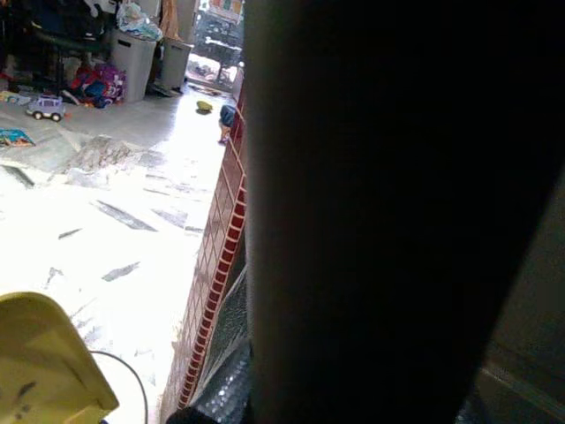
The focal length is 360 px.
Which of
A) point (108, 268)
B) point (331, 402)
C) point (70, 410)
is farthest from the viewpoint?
point (108, 268)

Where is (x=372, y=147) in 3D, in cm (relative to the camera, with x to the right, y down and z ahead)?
(1.4, -0.9, 5.6)

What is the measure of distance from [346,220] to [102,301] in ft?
3.911

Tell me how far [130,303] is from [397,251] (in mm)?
1185

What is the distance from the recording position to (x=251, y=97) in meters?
0.066

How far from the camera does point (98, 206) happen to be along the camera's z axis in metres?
1.511

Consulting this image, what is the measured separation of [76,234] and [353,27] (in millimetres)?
1479

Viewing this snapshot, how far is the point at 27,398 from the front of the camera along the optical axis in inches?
21.28

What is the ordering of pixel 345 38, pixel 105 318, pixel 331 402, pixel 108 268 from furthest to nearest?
pixel 108 268 → pixel 105 318 → pixel 331 402 → pixel 345 38

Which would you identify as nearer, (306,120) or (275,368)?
(306,120)

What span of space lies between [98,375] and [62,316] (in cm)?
11.0

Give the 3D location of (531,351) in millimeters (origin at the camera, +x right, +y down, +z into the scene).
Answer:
(239, 138, 349)

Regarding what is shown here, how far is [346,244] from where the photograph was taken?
0.205ft

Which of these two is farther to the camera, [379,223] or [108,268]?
[108,268]

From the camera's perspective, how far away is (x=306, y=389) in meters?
0.076

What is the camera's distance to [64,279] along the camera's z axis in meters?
1.111

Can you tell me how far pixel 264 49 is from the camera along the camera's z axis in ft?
0.197

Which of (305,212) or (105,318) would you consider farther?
(105,318)

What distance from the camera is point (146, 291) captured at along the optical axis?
1160 millimetres

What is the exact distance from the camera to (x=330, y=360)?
2.83 inches

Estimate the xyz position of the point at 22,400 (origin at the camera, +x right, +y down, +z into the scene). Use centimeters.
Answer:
(-38.0, 27.8, 52.6)

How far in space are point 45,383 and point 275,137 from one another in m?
0.692
